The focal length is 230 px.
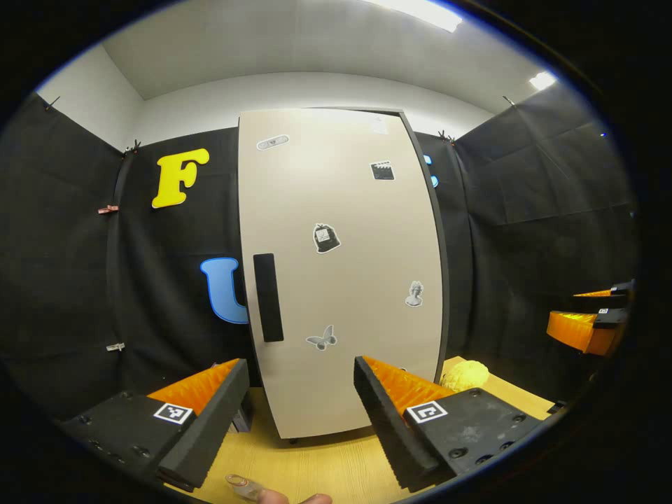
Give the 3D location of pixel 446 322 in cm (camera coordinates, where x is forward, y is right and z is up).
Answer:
(39.7, 23.2, -15.8)

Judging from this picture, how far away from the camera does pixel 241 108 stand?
2.904 ft

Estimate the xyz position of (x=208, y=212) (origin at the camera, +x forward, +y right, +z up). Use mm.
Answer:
(787, -511, 187)

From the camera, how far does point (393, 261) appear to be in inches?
15.39

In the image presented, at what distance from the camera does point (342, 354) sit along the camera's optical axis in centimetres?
37.3

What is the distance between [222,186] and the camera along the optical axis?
2.674ft

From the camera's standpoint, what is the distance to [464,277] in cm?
85.5

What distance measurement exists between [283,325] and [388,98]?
1479 millimetres

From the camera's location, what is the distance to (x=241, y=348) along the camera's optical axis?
2.456 feet

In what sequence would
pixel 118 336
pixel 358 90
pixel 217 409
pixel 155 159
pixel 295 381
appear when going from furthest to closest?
pixel 358 90 > pixel 155 159 > pixel 118 336 > pixel 295 381 > pixel 217 409

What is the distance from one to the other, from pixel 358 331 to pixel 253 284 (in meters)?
0.21

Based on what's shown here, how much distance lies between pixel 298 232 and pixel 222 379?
300 millimetres

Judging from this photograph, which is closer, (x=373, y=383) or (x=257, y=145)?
(x=373, y=383)

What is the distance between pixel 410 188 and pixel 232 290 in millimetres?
712

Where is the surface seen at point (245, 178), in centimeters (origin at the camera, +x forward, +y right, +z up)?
(36.4, -16.1, 15.6)

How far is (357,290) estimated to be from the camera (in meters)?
0.38

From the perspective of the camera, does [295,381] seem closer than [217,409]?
No

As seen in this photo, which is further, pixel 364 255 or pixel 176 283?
pixel 176 283

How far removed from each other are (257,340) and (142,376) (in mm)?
907

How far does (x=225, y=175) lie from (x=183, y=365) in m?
0.97

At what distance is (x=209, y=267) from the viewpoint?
0.75 meters

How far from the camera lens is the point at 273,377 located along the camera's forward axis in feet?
1.16

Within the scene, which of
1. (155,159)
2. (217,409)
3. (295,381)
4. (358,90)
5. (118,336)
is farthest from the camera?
(358,90)
